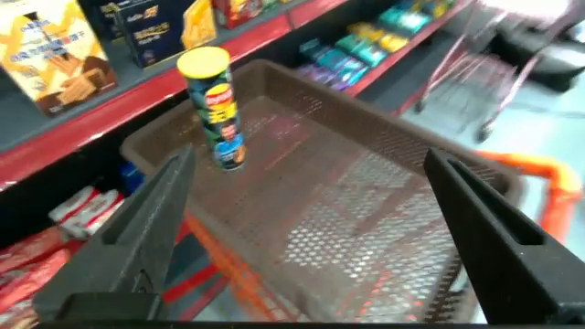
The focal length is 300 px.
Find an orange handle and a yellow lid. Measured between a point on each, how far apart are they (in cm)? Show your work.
Orange handle: at (535, 165), depth ≈ 42.8 cm
Yellow lid: at (204, 62), depth ≈ 41.5 cm
Difference across the image ≈ 48.8 cm
Depth difference = 42.8 - 41.5 = 1.3 cm
Total distance = √(difference across the image² + depth difference²) = √(48.8² + 1.3²) = 48.8 cm
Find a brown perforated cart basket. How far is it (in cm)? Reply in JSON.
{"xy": [320, 228], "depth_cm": 47.0}
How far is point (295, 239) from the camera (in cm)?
46.0
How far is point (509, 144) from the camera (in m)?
1.470
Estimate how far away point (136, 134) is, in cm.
51.8
